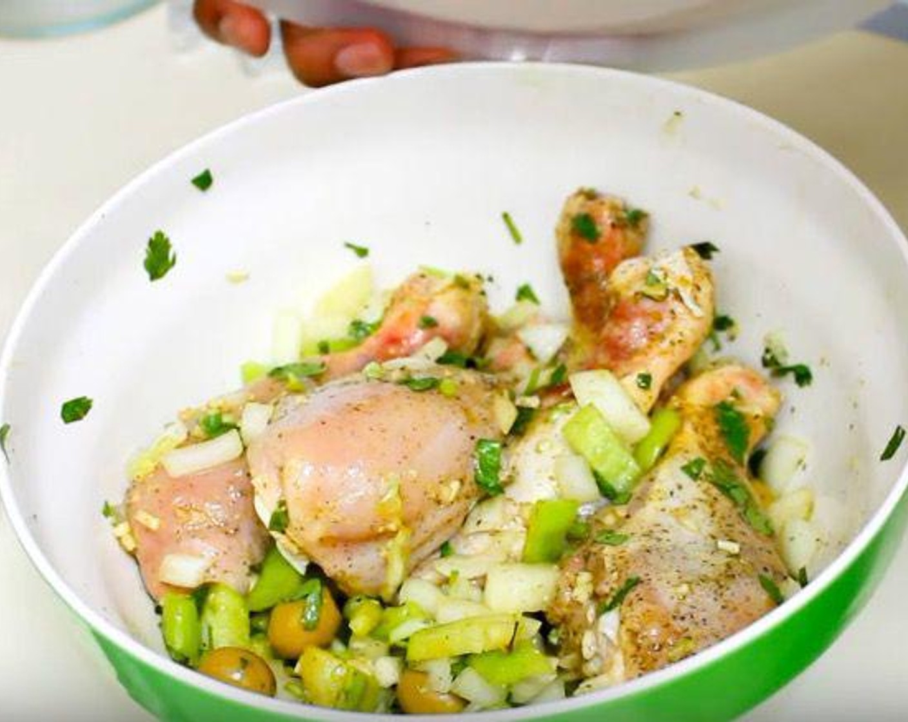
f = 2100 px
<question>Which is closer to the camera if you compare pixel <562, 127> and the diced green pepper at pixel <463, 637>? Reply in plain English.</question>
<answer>The diced green pepper at pixel <463, 637> is closer to the camera.</answer>
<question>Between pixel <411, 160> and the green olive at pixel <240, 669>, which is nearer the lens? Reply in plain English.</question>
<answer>Going with the green olive at pixel <240, 669>.</answer>
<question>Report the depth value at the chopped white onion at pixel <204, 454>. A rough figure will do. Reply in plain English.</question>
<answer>Around 70 cm.</answer>
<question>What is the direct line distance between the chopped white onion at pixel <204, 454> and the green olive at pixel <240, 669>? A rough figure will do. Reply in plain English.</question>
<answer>~9 cm</answer>
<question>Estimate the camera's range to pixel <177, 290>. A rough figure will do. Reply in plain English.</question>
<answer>Its depth is about 76 cm.</answer>
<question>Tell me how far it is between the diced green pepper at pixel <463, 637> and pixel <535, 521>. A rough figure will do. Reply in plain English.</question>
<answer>It comes to 5 cm.</answer>
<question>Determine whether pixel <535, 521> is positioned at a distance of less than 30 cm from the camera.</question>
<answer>No.</answer>
